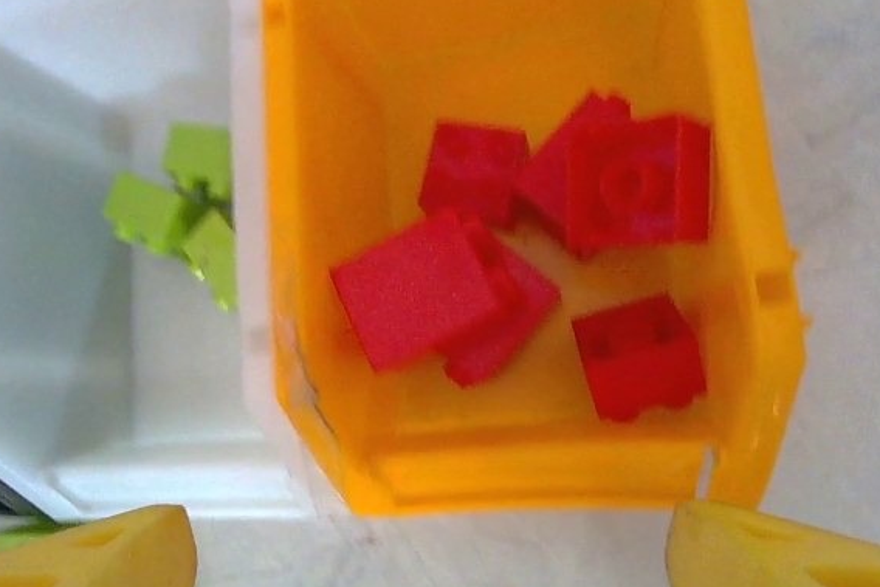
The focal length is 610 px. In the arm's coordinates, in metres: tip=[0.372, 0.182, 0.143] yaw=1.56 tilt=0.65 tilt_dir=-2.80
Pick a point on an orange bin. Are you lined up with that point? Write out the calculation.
Orange bin: pixel (519, 468)
Going straight down, the gripper lands at: (503, 470)
Offset right in the picture ≈ 0.005 m
Offset up in the picture ≈ 0.000 m
Picture right, in the arm's axes = (cos(yaw), sin(yaw)) = (cos(1.56), sin(1.56)) = (0.011, 1.000)
Picture up, in the arm's axes = (-sin(yaw), cos(yaw)) = (-1.000, 0.011)
Move = offset right × picture right + offset up × picture up = 0.005 × (0.011, 1.000) + 0.000 × (-1.000, 0.011) = (0.000, 0.005) m
Goal = tip + move = (0.372, 0.182) + (0.000, 0.005) = (0.372, 0.187) m
Length of the move = √(0.000² + 0.005²) = 0.005 m
Lined up (within 0.02 m)? 0.005 < 0.02, so yes
